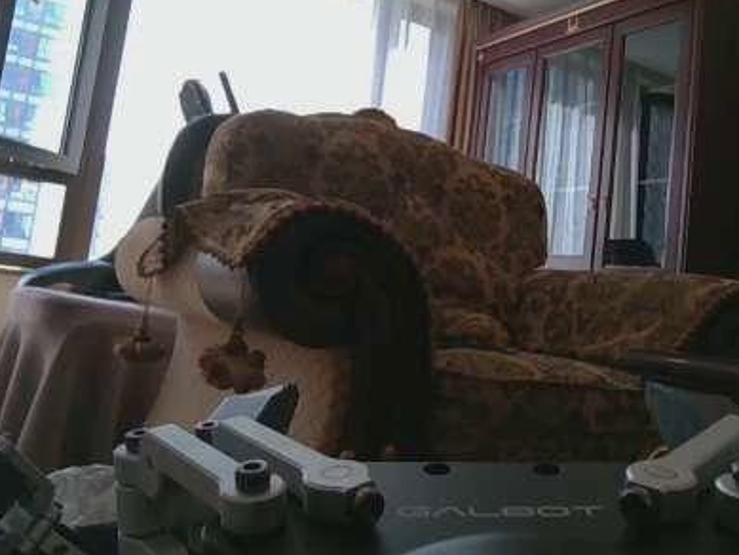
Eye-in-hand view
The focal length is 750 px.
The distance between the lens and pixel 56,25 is 3.43 meters.
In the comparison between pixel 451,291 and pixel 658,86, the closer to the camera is pixel 451,291.
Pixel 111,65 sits 3.54 meters from the camera.
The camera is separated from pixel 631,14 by 3.14 meters.
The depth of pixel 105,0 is 3.48 meters.
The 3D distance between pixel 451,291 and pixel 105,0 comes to 2.60 meters.
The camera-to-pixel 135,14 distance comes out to 3.59 meters.
